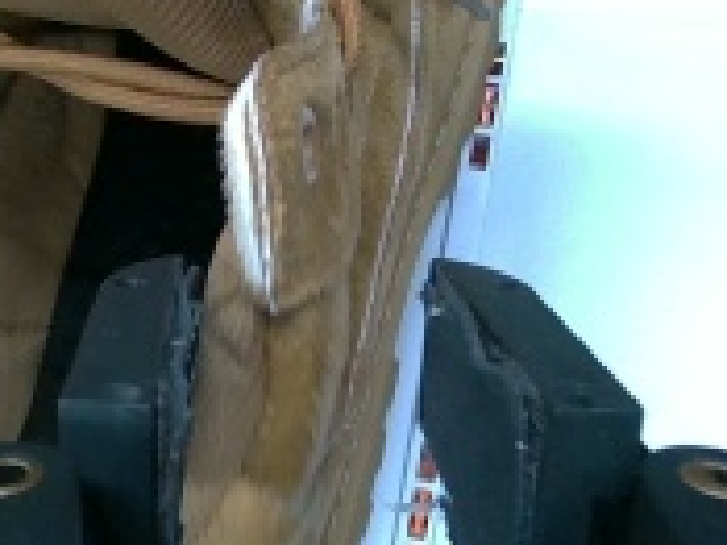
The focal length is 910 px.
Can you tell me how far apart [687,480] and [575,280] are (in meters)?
0.34

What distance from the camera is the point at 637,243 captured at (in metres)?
0.41

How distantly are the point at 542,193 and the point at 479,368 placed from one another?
0.34m

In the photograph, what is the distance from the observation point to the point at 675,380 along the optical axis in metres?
0.40

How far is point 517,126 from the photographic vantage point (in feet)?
1.38

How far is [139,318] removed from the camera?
0.279 feet

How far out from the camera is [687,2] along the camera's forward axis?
0.42 metres

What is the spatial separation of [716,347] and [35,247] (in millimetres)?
305

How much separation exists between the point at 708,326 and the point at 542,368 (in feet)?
1.14

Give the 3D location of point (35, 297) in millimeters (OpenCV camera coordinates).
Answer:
(-72, 5, 191)

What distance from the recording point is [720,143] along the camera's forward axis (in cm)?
41.3

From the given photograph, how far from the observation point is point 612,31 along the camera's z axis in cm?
42.3

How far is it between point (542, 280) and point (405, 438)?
19.0 centimetres

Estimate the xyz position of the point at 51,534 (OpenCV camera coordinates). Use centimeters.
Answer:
(-2.2, 1.8, 6.1)

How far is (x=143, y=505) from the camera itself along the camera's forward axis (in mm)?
72

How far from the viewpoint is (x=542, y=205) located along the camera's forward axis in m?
0.41

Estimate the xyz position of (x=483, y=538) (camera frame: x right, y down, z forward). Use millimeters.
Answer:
(11, 24, 84)

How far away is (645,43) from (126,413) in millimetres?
395
